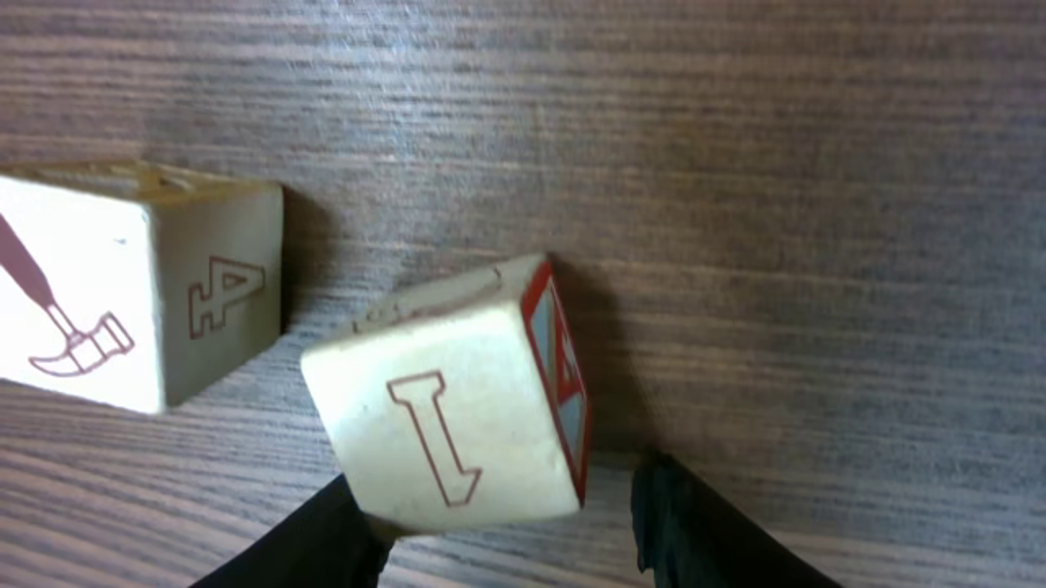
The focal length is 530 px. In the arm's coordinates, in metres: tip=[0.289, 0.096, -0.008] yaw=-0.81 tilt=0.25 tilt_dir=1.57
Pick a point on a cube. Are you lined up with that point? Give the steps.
Cube: at (139, 242)
Spot straight below the gripper: (524, 462)
Offset right in the image ~ -0.044 m
Offset up in the image ~ 0.046 m
Image right, in the arm's axes = (cos(yaw), sin(yaw)) = (cos(-0.81), sin(-0.81)) = (0.689, -0.724)
Image up, in the arm's axes = (-sin(yaw), cos(yaw)) = (0.724, 0.689)
Move = offset right * image right + offset up * image up = -0.044 * (0.689, -0.724) + 0.046 * (0.724, 0.689) = (0.003, 0.064) m
Target = tip + move = (0.289, 0.096) + (0.003, 0.064) = (0.292, 0.160) m
Distance to move = sqrt(0.003**2 + 0.064**2) = 0.064 m
Lined up (within 0.02 m)? 0.064 >= 0.02, so no
